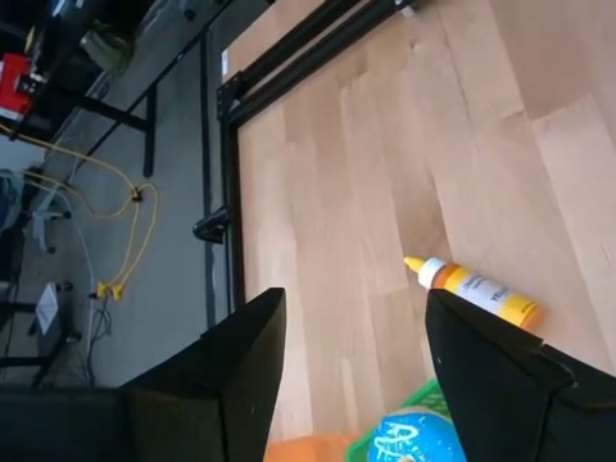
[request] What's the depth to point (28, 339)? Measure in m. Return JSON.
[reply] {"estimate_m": 3.41}
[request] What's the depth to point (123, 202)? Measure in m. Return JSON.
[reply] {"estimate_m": 2.98}
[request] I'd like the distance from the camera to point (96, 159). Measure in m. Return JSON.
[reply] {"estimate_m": 3.54}
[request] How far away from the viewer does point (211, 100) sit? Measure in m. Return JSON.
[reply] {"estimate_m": 2.41}
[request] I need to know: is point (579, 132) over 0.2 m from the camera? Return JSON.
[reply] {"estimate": true}
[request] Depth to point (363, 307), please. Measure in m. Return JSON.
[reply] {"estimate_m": 0.42}
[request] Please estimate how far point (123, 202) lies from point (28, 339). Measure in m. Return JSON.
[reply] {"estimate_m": 1.53}
